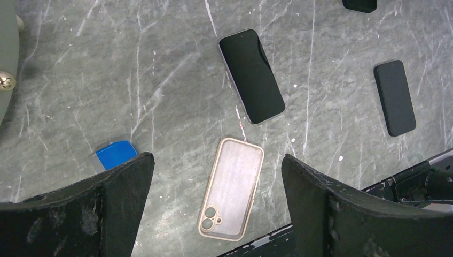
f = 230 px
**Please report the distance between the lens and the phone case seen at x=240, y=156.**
36.9 centimetres.

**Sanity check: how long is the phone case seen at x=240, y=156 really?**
15.4 centimetres.

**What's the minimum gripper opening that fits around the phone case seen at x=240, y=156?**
7.7 centimetres.

